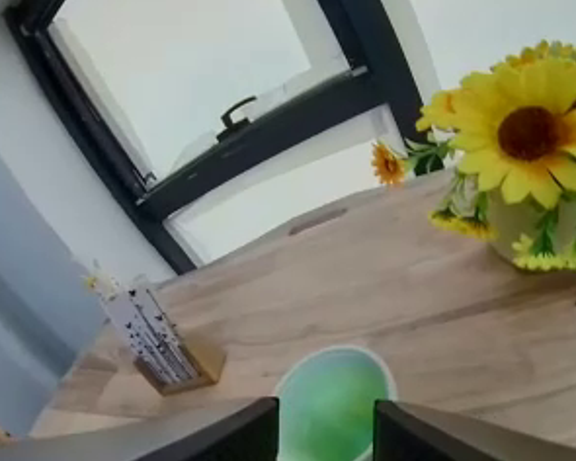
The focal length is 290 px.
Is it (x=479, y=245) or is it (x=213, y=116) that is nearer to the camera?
(x=479, y=245)

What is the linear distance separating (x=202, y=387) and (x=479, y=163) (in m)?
0.354

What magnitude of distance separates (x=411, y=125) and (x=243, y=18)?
0.517 m

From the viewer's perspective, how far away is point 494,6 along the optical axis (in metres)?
0.502

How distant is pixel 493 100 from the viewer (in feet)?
0.488

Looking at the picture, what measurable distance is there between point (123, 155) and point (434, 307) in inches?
42.02

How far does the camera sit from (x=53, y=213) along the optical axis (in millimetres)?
770

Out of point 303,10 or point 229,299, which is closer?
point 229,299

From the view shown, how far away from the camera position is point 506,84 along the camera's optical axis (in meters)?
0.141

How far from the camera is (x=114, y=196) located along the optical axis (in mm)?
967

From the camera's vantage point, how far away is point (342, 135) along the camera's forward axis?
776 millimetres

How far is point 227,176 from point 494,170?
2.657 ft

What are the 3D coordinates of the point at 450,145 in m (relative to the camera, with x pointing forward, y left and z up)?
(0.160, -0.097, 0.053)

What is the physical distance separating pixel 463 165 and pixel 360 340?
6.89 inches

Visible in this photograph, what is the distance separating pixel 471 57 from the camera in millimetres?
581

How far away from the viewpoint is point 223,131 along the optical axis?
0.871 metres

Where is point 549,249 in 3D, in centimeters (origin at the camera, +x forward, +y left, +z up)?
(14.5, -16.5, -0.9)

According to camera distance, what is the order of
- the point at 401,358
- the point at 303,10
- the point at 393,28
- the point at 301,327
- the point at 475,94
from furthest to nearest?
1. the point at 303,10
2. the point at 393,28
3. the point at 301,327
4. the point at 401,358
5. the point at 475,94

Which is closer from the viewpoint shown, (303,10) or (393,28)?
(393,28)

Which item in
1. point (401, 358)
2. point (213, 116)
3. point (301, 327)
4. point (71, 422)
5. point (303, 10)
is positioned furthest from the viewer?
point (213, 116)

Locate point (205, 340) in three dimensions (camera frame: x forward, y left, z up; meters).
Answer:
(0.400, 0.119, -0.155)

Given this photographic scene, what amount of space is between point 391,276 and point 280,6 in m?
0.731

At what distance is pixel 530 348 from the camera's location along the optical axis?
0.152m
